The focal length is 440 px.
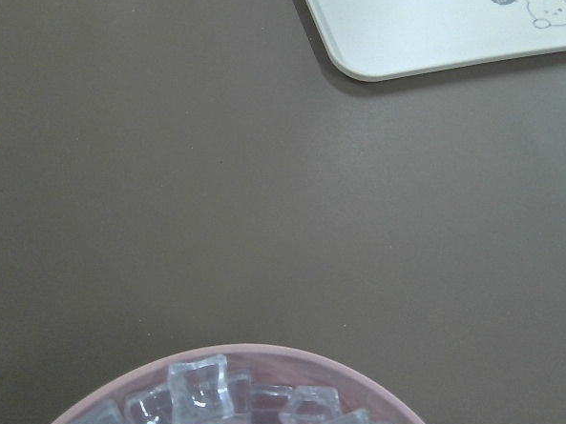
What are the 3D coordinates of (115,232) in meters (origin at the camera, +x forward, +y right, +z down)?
(0.293, -0.109, 0.013)

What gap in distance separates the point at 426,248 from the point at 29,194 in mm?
273

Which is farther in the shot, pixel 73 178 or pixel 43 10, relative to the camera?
pixel 43 10

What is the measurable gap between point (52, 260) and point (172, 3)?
9.47 inches

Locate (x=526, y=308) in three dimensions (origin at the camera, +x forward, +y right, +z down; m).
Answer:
(0.299, 0.167, 0.066)

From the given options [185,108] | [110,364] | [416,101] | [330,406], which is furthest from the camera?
[416,101]

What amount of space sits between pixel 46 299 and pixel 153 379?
0.111 meters

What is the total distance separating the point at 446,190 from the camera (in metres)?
0.334

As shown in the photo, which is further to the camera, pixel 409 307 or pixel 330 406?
pixel 409 307

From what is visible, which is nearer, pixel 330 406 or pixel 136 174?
pixel 330 406

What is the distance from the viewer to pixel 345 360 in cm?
27.3

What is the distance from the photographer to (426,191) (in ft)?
1.086

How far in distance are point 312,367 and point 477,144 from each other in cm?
24.1

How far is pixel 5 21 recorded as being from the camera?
359mm

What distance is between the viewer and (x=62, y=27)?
0.363m

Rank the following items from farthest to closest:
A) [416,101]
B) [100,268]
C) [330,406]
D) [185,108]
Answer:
[416,101] > [185,108] > [100,268] > [330,406]

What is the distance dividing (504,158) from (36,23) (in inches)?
15.37

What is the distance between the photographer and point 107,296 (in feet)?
0.902

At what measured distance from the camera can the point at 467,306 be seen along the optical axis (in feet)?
0.970

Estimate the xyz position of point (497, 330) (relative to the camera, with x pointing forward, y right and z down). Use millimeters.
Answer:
(291, 143, 79)

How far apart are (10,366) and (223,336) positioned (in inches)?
4.76

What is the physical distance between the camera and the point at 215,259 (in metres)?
0.292

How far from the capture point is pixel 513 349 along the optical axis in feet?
0.939
